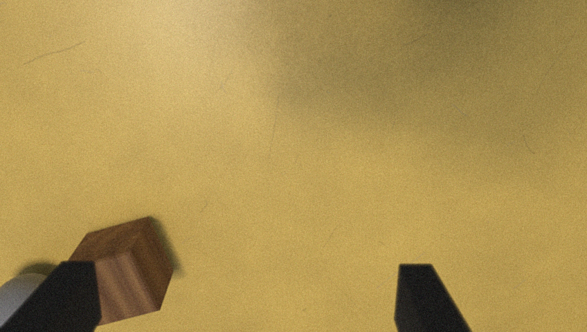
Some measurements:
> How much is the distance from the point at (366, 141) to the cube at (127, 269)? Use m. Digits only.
0.150
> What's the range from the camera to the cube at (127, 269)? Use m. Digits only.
0.279
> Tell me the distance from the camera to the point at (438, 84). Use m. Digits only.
0.283
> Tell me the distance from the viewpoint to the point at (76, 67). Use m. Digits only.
0.277
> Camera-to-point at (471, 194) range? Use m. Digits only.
0.310
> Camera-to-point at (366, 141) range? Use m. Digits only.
0.296
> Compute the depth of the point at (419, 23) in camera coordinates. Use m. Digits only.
0.271
